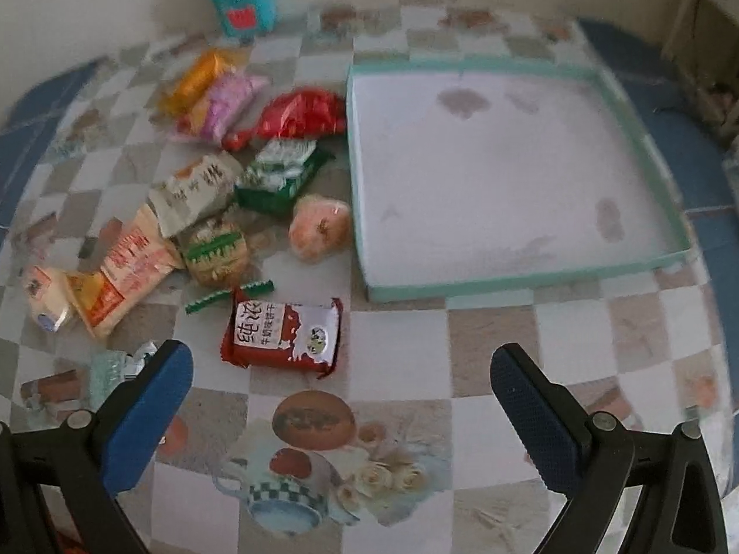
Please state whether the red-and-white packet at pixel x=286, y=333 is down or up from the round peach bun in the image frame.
down

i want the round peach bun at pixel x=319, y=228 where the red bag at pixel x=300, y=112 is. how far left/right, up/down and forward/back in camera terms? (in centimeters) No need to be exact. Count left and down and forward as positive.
2, -10, 6

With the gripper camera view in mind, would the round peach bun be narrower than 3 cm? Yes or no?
No.

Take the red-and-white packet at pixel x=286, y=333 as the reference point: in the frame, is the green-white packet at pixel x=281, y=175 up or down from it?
up

